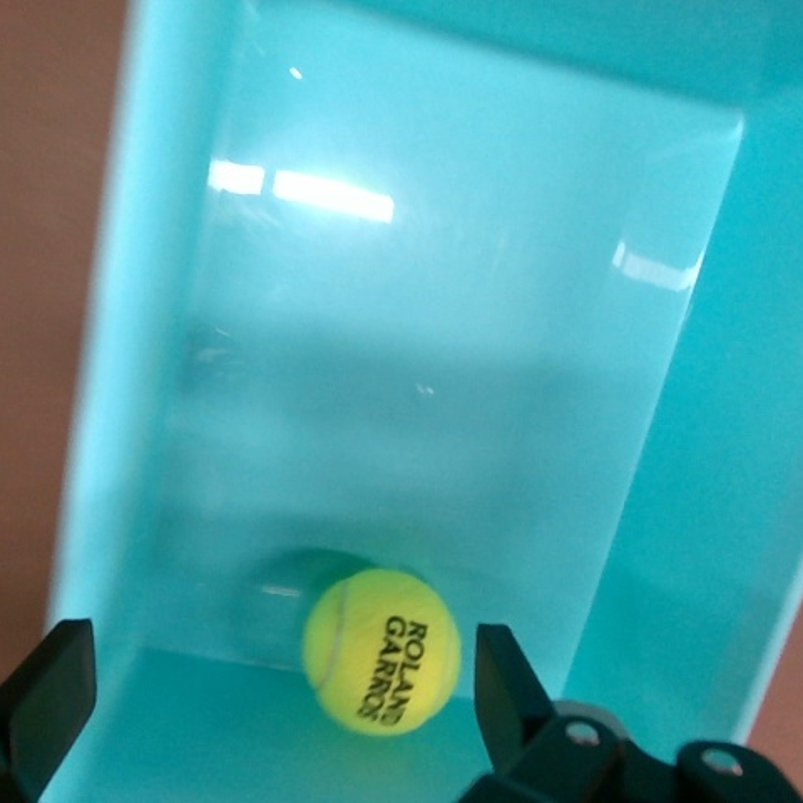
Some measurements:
Q1. Robot: what's my move to the tennis ball at [382, 648] in my own frame, on all axes, in inches?
A1. 1.3 inches right / 2.2 inches down / 4.0 inches forward

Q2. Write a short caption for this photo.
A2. Tennis ball in a turquoise bin

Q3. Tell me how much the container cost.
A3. Can't tell its price from a photo.

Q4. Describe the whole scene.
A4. A glossy turquoise plastic bin sits on a brown surface, seen from above with bright light reflections on its bottom. A yellow tennis ball printed with "Roland Garros" lies near the lower end of the bin. Two black gripper fingers reach in from the bottom corners of the view.

